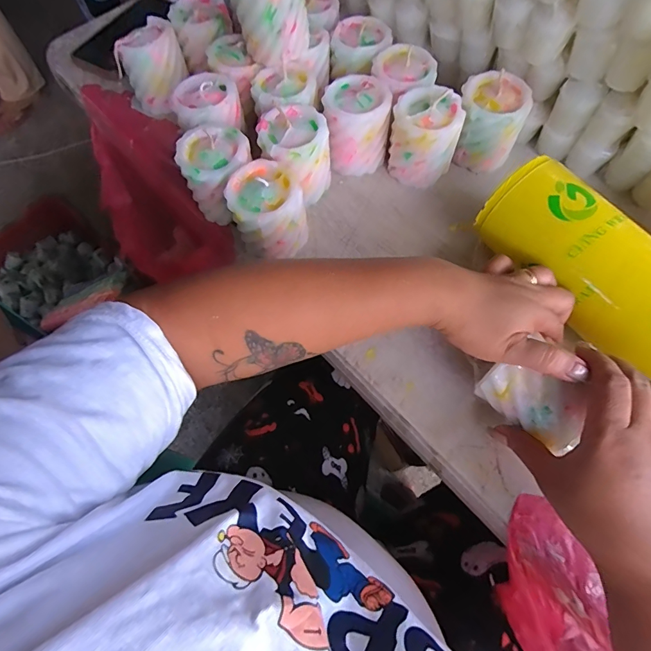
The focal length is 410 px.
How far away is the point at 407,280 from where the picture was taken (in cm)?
28.0

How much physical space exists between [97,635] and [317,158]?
1.226ft

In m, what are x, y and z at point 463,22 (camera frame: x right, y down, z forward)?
(0.140, -0.306, 0.411)

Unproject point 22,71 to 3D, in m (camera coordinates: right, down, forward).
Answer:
(-1.122, -0.941, 1.508)

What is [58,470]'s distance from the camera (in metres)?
0.195

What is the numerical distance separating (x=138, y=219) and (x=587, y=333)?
58.4 cm

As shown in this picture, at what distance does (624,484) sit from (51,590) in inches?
11.34

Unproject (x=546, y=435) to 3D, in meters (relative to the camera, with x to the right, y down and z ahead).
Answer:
(0.160, 0.080, 0.294)

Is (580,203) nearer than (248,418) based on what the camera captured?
Yes

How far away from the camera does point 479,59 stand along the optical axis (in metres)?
0.437

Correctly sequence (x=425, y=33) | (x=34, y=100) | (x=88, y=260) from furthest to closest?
(x=34, y=100)
(x=88, y=260)
(x=425, y=33)

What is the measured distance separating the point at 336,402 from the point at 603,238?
0.330 metres

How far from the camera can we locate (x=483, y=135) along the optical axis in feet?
1.353

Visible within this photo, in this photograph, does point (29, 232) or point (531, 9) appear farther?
point (29, 232)

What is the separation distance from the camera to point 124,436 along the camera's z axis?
0.756ft

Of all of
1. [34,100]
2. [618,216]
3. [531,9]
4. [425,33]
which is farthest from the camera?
[34,100]

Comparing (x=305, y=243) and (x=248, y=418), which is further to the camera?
(x=248, y=418)

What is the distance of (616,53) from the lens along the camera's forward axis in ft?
1.123

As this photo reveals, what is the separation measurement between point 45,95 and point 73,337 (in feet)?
6.275

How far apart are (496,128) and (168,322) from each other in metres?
0.359

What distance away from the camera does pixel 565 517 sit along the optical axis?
0.259 m

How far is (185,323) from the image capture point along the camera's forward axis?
0.877 ft

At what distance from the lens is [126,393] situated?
0.234 meters
